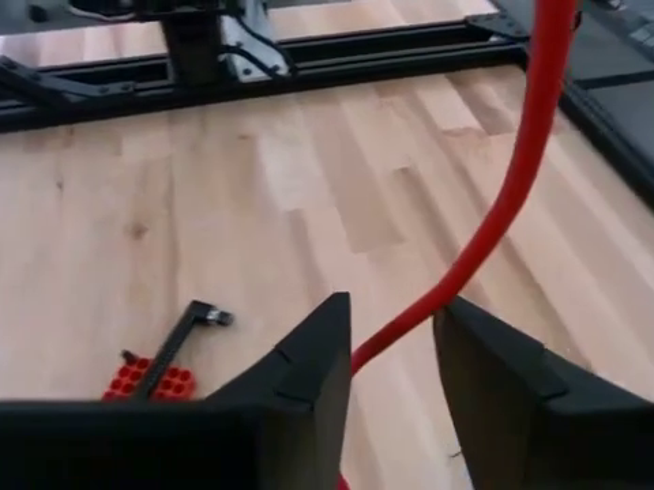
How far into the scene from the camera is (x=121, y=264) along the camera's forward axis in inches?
13.64

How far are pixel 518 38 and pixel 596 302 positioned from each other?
345mm

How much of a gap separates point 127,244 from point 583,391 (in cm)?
35.8

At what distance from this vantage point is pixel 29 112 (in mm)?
427

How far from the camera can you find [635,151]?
400mm

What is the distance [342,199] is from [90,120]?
0.883 feet

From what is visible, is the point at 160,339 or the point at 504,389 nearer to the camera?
the point at 504,389

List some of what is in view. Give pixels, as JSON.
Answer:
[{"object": "cords", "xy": [515, 192]}]

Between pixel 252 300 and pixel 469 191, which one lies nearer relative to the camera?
pixel 252 300

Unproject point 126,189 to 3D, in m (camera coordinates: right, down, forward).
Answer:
(-0.175, -0.048, 0.393)

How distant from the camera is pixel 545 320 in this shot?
317 millimetres

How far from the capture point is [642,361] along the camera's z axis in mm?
298

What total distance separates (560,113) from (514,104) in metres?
0.050

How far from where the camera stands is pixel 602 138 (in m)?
0.419

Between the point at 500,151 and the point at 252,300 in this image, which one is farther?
the point at 500,151

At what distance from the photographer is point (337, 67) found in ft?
1.575

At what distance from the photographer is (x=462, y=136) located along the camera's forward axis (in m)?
0.437

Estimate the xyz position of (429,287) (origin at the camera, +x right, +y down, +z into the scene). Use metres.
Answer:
(0.079, 0.033, 0.334)
